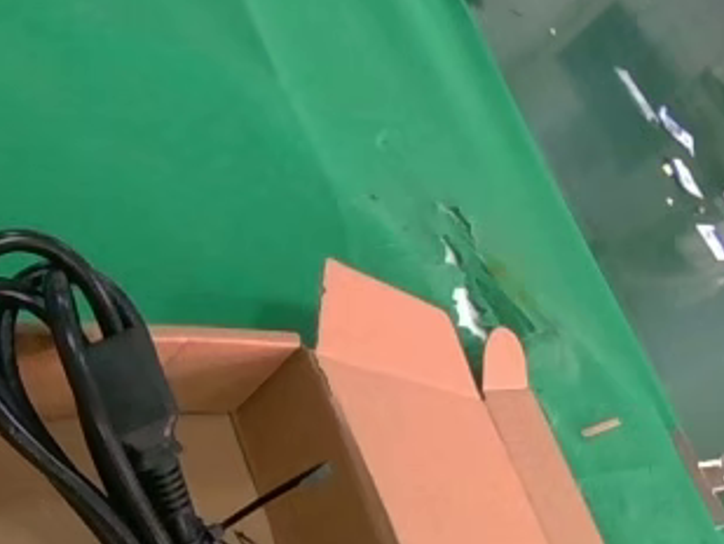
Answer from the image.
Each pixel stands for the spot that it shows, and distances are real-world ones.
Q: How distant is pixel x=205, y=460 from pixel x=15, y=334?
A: About 11.3 cm
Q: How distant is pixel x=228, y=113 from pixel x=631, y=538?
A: About 33.2 cm
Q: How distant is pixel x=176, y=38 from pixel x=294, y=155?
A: About 8.6 cm
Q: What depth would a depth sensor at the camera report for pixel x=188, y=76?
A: About 49.2 cm
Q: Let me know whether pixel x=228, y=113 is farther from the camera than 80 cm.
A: No
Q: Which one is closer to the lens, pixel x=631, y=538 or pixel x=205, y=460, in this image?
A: Pixel x=205, y=460
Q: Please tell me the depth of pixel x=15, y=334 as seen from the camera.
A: About 26.5 cm
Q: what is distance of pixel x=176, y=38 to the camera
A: About 50.4 cm
